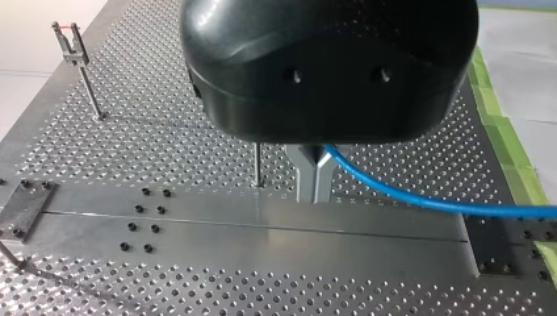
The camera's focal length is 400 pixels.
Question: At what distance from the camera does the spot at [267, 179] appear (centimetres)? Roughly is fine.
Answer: 60 centimetres

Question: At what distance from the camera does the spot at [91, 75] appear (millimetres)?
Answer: 757 millimetres

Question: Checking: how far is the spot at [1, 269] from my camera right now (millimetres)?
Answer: 488 millimetres

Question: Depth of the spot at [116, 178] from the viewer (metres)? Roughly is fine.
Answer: 0.59 metres

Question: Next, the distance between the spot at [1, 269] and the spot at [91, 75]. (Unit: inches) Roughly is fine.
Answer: 16 inches

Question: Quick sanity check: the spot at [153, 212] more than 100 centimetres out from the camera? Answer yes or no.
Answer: No

